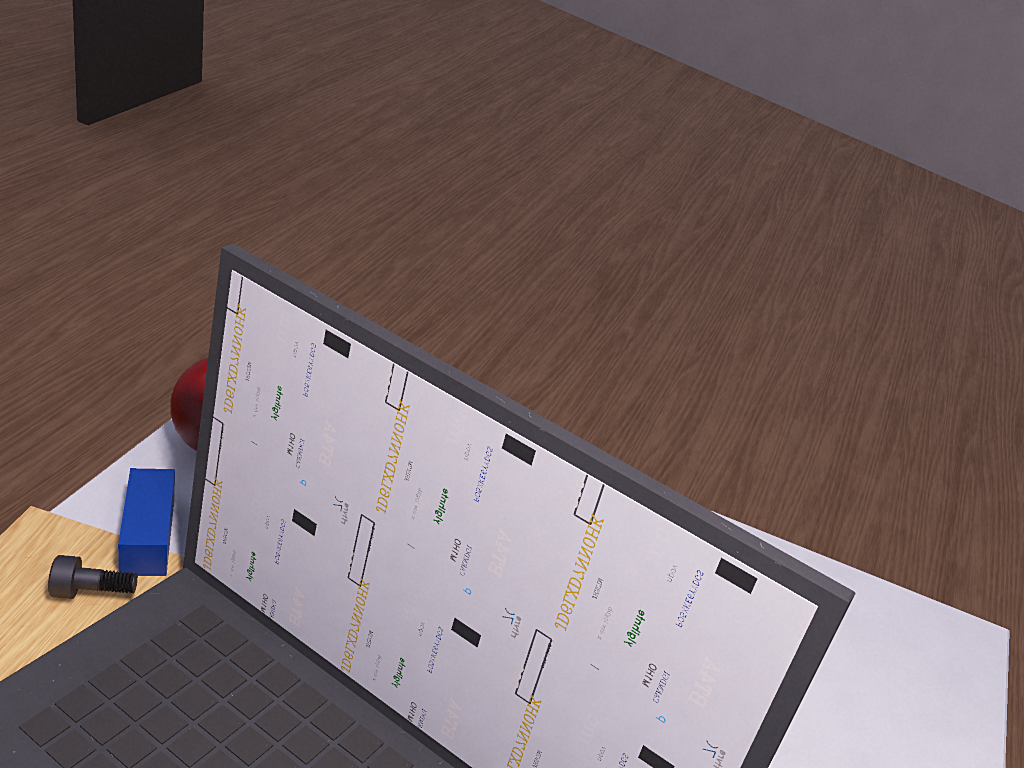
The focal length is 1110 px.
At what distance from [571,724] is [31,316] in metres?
1.653

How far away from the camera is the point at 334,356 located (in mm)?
506

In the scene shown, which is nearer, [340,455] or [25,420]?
[340,455]

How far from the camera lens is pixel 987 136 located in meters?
3.221

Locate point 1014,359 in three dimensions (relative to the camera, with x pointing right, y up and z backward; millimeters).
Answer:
(1100, 54, -2421)

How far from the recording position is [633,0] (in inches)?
153.78

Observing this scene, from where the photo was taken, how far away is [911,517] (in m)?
1.865

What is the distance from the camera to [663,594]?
1.450ft

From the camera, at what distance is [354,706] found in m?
0.562

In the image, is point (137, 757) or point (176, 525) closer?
point (137, 757)

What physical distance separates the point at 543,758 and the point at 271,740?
5.31 inches

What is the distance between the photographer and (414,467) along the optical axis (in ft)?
1.635

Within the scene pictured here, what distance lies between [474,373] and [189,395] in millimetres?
1310

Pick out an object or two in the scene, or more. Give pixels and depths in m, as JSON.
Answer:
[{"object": "block", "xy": [147, 522], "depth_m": 0.627}]

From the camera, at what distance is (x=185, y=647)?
1.882 feet

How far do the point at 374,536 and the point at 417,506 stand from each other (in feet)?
0.116

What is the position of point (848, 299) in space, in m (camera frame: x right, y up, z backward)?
(0.767, 0.193, -2.520)

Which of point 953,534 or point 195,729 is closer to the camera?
point 195,729
